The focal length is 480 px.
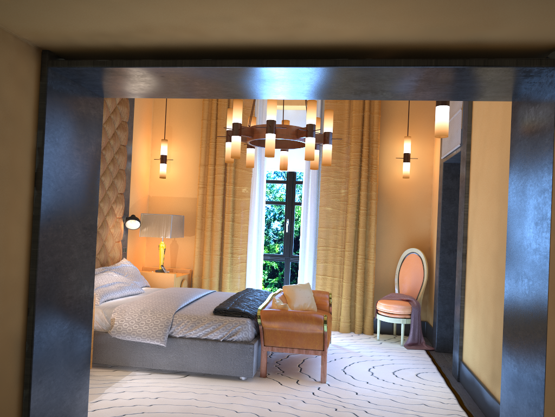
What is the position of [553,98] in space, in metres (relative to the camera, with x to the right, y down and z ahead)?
(1.23, -0.54, 2.15)

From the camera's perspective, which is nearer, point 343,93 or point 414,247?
point 343,93

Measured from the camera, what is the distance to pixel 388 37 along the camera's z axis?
2.11m

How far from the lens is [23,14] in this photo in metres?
2.05

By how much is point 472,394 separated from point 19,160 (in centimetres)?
372

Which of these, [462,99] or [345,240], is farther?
[345,240]

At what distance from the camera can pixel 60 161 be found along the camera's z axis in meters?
2.61

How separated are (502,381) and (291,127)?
270 centimetres

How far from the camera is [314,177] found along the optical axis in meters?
6.36

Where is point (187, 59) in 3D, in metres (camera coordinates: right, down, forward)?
(-0.44, -0.78, 2.36)

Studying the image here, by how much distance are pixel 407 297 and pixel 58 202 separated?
4392 millimetres

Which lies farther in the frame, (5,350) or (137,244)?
(137,244)

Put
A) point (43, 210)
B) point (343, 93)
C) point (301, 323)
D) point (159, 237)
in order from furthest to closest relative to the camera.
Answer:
point (159, 237)
point (301, 323)
point (343, 93)
point (43, 210)

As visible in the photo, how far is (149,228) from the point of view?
6097 millimetres

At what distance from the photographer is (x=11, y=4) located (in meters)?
1.95

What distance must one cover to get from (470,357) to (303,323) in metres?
1.47

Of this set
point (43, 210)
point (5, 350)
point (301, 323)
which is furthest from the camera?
point (301, 323)

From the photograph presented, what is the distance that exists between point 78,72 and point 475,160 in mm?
3316

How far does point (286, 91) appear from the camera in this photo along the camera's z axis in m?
2.71

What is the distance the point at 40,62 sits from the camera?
2.47 metres

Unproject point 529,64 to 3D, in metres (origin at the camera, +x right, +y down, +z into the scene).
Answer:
(1.12, -0.68, 2.14)

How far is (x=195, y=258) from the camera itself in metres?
6.52

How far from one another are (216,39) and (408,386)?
3.33 metres
